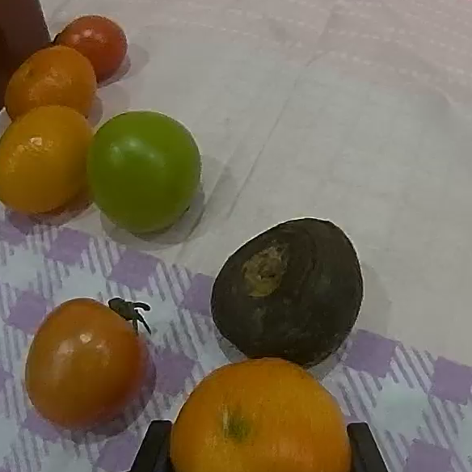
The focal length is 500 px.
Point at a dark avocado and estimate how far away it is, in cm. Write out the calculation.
Pixel: (288, 296)
Opposite edges: (217, 277), (361, 300)
Size in pixels = √((361 − 217)² + (300 − 277)²) = 146 px
True size ≈ 3.8 cm
Depth = focal length × true size ÷ size in pixels = 500 × 3.8 ÷ 146 = 13.0 cm
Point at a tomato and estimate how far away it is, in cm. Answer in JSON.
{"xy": [144, 161], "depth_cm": 13.5}
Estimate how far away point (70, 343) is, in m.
0.110
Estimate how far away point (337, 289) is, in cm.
11.8
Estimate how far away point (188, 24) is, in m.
0.217
